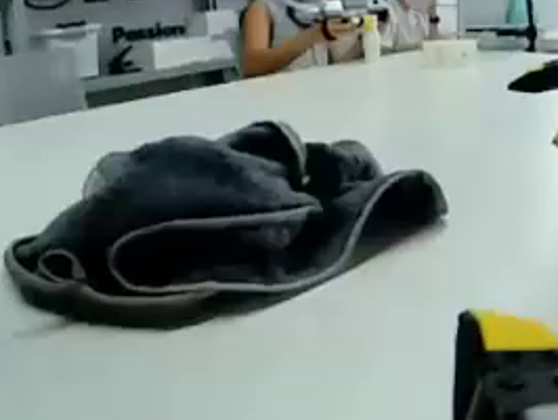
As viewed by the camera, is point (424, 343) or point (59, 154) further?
point (59, 154)

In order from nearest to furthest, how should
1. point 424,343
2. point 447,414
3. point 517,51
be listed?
point 447,414
point 424,343
point 517,51

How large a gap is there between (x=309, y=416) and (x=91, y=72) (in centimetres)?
217.8

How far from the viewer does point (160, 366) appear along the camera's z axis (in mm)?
242

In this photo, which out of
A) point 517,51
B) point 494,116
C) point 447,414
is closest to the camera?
point 447,414

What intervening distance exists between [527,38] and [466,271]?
87.32 inches

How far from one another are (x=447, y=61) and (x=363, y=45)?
372 millimetres

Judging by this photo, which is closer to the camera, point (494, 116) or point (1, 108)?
point (494, 116)

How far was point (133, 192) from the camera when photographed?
0.951ft

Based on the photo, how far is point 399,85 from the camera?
1.10 m

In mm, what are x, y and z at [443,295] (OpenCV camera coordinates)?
(114, 63, 291)

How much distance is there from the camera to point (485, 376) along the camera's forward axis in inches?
3.60

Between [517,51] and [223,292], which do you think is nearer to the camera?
[223,292]

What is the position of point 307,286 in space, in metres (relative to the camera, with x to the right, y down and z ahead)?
(0.021, 0.056, 0.316)

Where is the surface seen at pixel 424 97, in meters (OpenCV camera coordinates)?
(0.330, -0.238, 0.929)

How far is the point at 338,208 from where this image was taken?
0.35 meters

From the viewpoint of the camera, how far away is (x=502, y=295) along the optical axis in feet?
0.92

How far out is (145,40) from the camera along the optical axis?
7.814 ft

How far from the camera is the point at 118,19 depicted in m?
2.37

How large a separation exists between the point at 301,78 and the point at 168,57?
128.4 centimetres

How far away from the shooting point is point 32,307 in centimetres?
28.4

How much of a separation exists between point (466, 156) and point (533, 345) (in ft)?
1.63

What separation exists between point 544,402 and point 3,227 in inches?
18.56
